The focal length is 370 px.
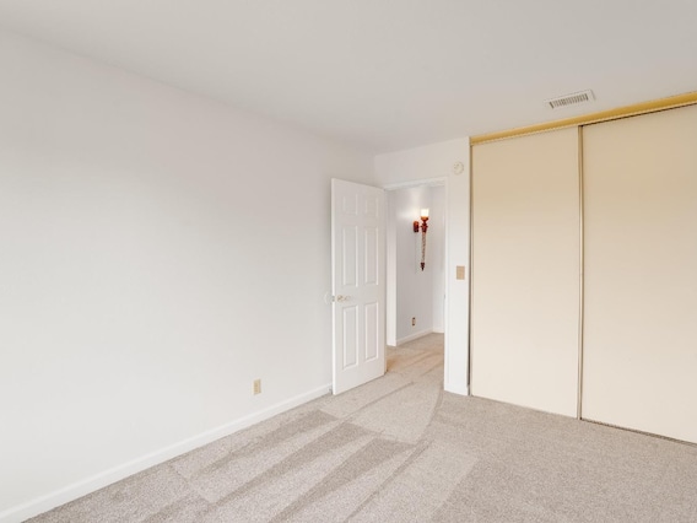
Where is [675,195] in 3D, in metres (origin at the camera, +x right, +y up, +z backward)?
(2.35, 0.47, -2.52)

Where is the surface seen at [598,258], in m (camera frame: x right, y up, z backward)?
(2.01, 0.03, -2.84)

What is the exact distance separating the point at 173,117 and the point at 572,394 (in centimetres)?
373

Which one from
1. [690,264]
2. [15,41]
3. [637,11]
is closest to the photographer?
[637,11]

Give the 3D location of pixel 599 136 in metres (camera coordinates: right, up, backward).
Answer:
(2.01, 1.00, -2.83)

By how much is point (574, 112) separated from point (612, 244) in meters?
1.09

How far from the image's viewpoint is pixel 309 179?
3.46 meters

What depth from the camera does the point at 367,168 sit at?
412 cm

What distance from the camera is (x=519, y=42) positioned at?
1921 mm

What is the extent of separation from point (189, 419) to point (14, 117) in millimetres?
2057

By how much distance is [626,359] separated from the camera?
272cm

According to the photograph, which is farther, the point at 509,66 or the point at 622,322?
the point at 622,322

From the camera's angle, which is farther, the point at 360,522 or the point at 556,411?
the point at 556,411

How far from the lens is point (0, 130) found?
6.29ft

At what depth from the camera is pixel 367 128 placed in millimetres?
3295

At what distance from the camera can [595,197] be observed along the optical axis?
2853 millimetres

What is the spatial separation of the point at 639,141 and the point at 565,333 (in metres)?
1.59

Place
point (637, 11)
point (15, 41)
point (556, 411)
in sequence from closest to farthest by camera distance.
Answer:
point (637, 11)
point (15, 41)
point (556, 411)

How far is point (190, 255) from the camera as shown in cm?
264

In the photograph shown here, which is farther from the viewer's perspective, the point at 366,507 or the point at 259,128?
the point at 259,128

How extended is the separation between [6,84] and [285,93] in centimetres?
149

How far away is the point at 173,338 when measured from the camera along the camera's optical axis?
255cm

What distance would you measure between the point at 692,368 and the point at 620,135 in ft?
5.85
